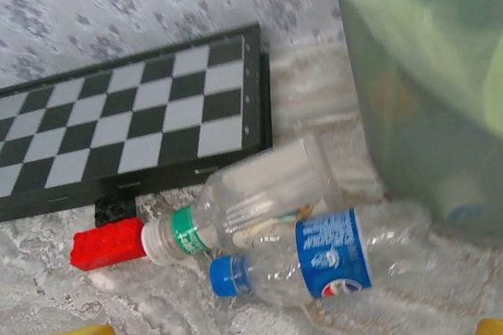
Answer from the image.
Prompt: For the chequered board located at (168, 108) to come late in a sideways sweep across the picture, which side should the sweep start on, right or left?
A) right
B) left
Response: A

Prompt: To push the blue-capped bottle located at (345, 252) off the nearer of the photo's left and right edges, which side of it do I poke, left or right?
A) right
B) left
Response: B

